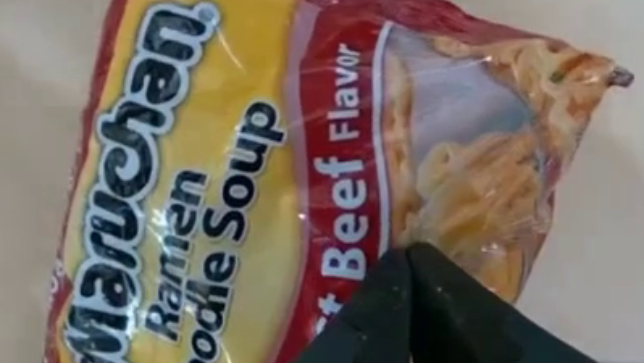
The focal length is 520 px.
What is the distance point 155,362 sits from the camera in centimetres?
9.8

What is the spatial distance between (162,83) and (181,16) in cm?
1.2

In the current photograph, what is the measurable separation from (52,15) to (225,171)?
68 millimetres

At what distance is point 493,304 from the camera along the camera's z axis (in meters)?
0.077

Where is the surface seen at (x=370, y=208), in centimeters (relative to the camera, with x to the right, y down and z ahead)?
(0.9, 0.5, 9.5)

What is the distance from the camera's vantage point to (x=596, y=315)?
0.132 m

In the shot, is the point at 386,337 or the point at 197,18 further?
the point at 197,18

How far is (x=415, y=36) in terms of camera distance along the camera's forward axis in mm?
96

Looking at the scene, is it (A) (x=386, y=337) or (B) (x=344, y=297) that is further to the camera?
(B) (x=344, y=297)

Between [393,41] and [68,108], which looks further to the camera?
[68,108]

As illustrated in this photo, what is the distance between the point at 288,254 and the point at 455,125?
0.126 ft

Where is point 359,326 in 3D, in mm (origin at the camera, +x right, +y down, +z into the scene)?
(5, 20, 71)

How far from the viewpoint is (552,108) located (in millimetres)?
99

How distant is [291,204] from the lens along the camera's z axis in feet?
0.310

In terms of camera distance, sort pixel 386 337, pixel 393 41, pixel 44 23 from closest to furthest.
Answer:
pixel 386 337 < pixel 393 41 < pixel 44 23

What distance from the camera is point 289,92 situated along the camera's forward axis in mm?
94

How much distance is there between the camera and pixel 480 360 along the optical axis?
0.062 meters

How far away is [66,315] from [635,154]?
13.3 cm

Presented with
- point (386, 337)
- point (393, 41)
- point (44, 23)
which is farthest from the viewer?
point (44, 23)

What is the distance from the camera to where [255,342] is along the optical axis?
0.096 m

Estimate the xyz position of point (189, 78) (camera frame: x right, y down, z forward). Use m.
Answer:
(-0.023, -0.018, 0.095)
